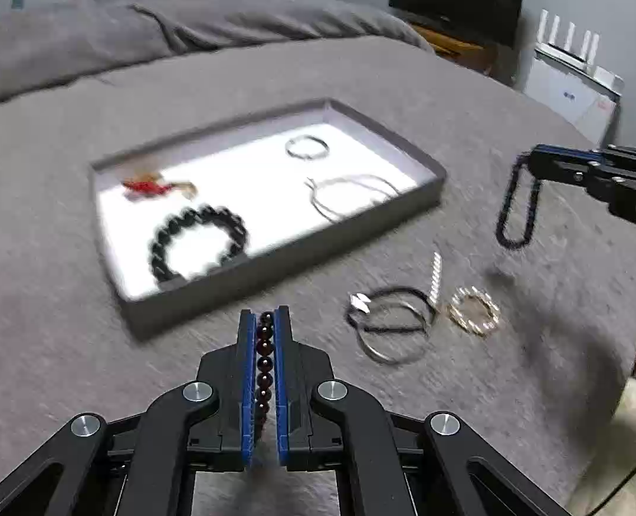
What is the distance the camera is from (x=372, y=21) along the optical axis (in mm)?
857

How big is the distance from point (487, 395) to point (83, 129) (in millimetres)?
544

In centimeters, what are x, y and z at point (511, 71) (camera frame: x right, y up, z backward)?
(90.1, 80.0, -130.8)

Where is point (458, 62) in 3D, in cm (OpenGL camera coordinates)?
(60.3, 77.3, -125.0)

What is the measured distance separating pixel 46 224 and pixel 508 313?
40.9cm

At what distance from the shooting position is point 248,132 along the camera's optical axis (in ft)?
1.249

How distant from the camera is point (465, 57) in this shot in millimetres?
1255

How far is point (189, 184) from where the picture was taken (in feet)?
1.089

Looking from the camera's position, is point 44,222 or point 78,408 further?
point 44,222

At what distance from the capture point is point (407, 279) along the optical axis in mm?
267

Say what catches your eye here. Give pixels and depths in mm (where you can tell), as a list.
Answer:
- dark red bead bracelet [264,355]
- pearl strand [435,271]
- thin cord bracelet [348,195]
- gold bead bracelet [472,310]
- black bead bracelet [199,244]
- grey tray [283,264]: 251 mm

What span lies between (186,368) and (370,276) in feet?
0.471

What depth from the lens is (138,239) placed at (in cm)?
27.4

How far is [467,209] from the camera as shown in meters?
0.336

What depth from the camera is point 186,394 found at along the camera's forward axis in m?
0.074

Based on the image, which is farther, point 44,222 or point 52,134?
point 52,134

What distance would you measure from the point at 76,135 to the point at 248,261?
36.0 centimetres

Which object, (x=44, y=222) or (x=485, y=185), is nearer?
(x=44, y=222)
